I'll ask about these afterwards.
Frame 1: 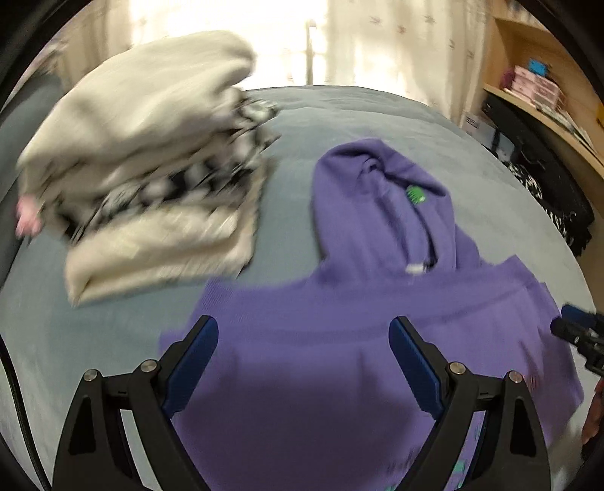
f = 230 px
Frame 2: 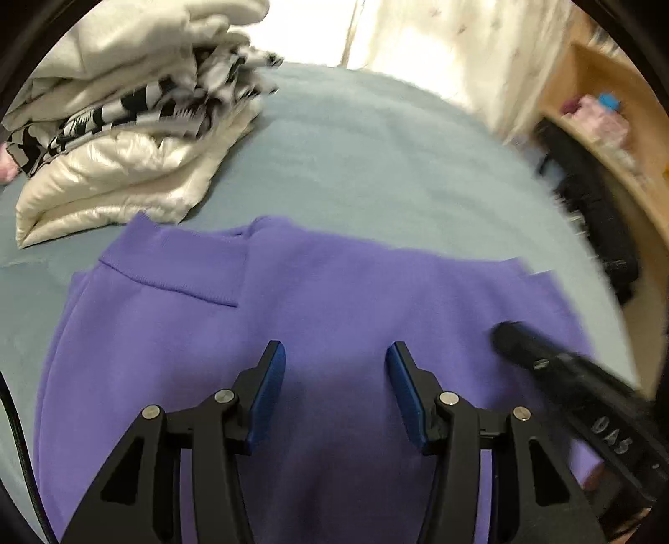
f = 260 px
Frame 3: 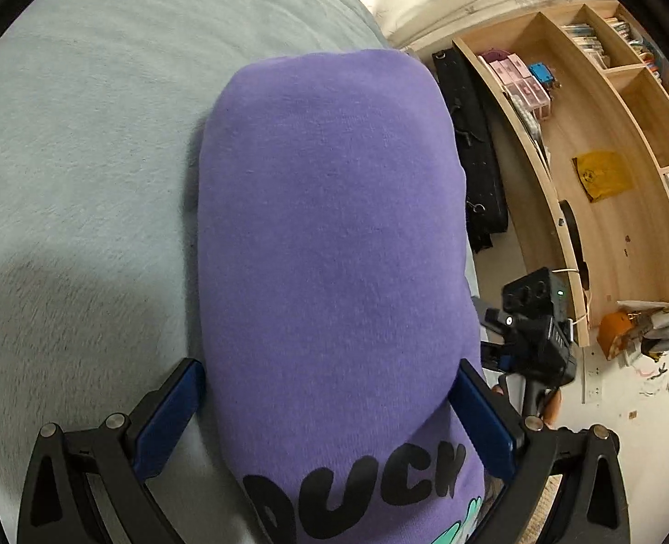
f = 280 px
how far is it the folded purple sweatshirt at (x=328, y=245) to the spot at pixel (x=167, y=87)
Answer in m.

I'd say 0.125 m.

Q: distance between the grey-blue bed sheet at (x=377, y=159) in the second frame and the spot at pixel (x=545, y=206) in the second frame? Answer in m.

Estimated: 0.435 m.

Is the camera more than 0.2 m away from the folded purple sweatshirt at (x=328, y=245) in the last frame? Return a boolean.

False

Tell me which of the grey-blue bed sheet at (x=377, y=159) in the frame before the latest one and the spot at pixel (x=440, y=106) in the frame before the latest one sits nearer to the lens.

Pretty sure it's the grey-blue bed sheet at (x=377, y=159) in the frame before the latest one.

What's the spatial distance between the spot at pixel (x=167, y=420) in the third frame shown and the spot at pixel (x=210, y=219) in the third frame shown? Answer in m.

approx 0.075 m

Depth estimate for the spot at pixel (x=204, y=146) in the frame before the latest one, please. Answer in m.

Maybe 0.198 m.

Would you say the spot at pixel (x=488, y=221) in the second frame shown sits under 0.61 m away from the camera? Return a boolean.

True

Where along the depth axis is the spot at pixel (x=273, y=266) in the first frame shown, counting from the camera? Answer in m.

I'd say 0.256 m.

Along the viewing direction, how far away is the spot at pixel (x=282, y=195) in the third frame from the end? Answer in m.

Maybe 0.337 m.

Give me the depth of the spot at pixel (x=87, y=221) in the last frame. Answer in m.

The camera is 0.071 m from the spot at pixel (x=87, y=221) in the last frame.

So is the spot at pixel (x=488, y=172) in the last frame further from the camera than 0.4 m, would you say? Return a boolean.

True

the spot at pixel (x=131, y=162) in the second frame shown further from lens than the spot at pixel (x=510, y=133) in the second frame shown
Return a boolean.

False

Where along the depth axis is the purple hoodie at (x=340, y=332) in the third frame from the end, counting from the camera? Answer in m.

Around 0.192 m.

